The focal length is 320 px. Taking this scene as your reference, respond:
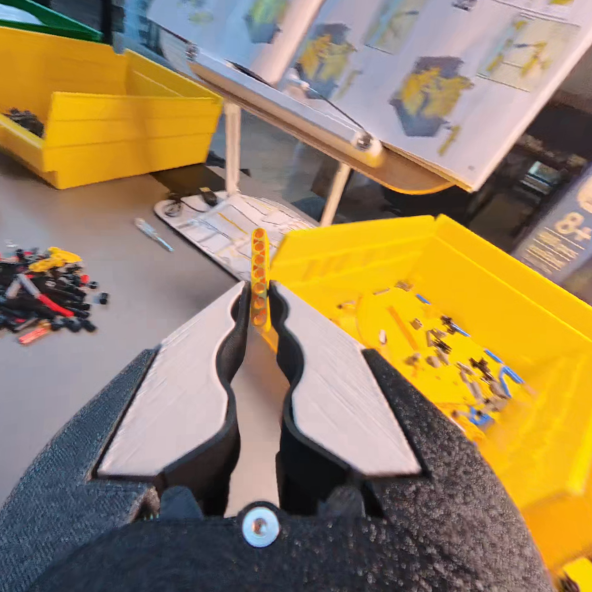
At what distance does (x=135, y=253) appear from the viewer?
1.050ft

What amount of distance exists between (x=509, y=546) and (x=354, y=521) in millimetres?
26

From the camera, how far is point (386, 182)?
0.284 metres

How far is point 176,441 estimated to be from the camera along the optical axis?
65 millimetres

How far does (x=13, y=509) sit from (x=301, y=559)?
50 mm

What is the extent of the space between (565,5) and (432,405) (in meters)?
0.286

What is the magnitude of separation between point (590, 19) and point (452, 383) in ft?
0.871

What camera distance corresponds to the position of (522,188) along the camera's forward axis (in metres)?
2.879

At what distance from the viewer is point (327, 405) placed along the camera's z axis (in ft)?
0.252

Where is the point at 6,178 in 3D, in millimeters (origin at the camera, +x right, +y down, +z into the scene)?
(-318, -127, 336)

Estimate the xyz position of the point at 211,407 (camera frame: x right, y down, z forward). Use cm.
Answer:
(-2.0, 2.7, 7.3)

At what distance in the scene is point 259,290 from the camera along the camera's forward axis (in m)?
0.147

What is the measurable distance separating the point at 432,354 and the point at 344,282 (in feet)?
0.410

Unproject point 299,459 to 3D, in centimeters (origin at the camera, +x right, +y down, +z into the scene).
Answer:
(0.0, 3.7, 7.0)

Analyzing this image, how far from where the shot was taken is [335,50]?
0.280m

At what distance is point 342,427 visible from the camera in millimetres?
72

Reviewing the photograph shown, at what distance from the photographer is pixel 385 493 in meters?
0.060

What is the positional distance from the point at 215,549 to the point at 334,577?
18mm
